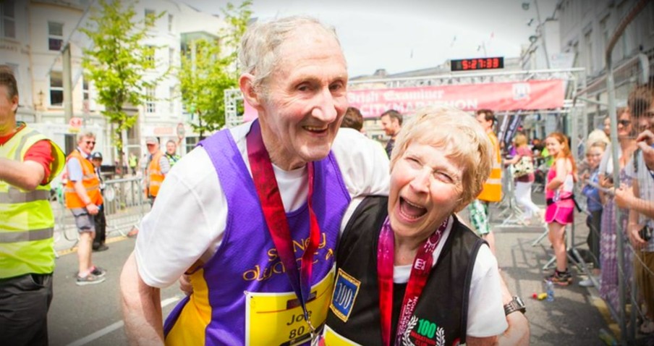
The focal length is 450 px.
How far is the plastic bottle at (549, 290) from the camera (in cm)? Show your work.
Opposite edges: (548, 280), (550, 301)
Real size ≈ 22.4 cm
Size in the image = √((550 - 548)² + (301 - 280)²) = 21 px
Distance = focal length × real size / size in the image = 450 × 22.4 / 21 = 480.0 cm
